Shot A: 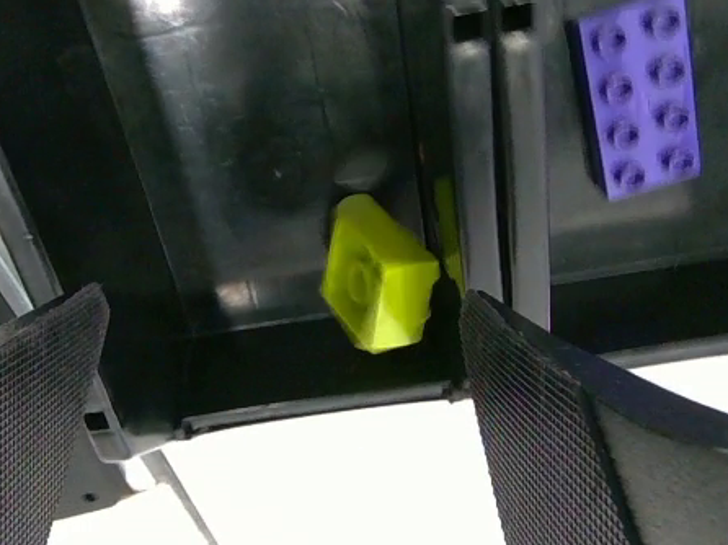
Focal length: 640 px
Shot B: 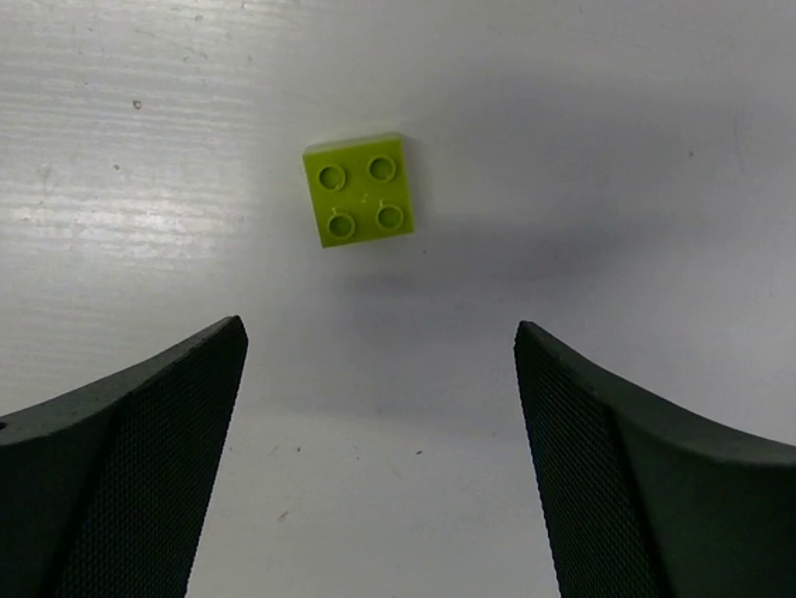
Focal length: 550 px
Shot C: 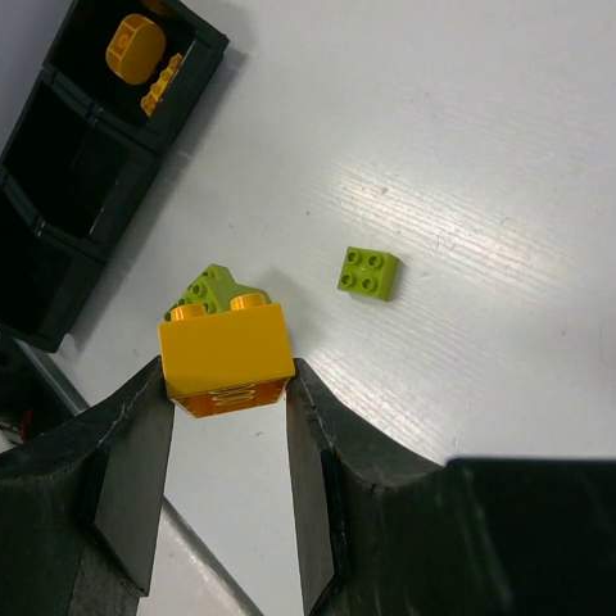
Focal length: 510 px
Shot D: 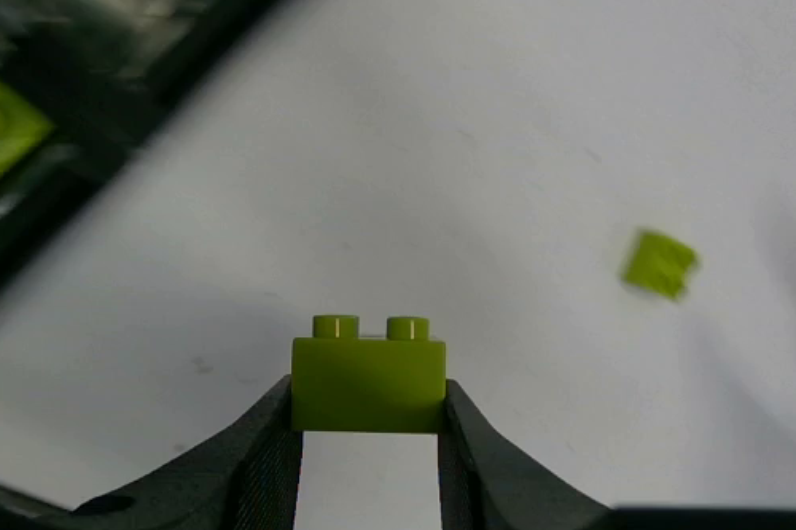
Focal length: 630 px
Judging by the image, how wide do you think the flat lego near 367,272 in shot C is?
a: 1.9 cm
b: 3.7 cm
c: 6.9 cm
b
